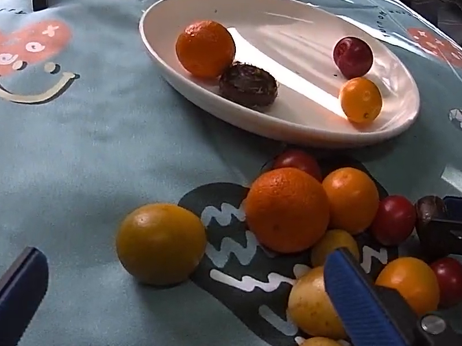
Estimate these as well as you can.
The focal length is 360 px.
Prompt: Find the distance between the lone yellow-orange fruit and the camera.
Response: The lone yellow-orange fruit sits 14.7 cm from the camera.

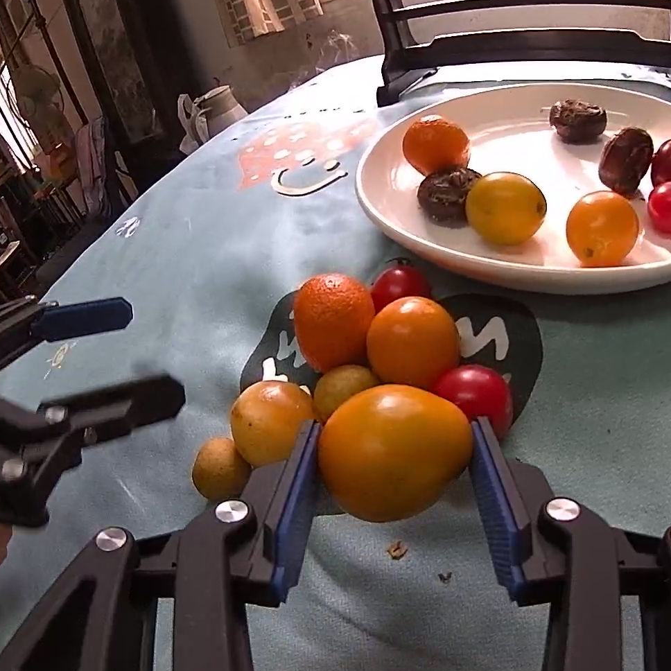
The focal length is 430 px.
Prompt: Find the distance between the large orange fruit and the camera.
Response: The large orange fruit sits 10.0 cm from the camera.

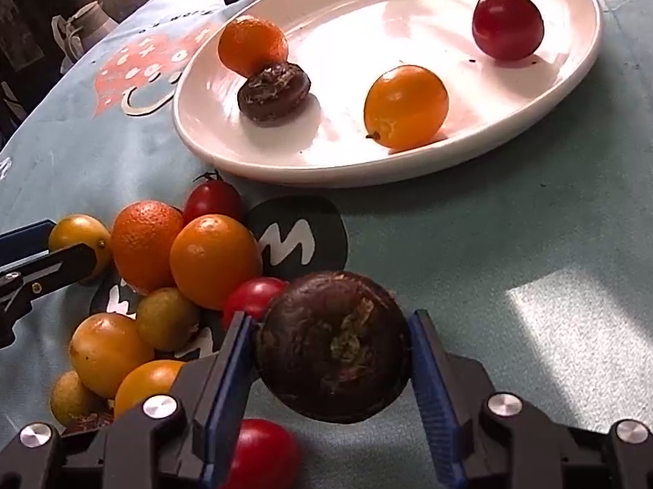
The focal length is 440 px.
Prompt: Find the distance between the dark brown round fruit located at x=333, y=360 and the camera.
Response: The dark brown round fruit located at x=333, y=360 sits 10.5 cm from the camera.

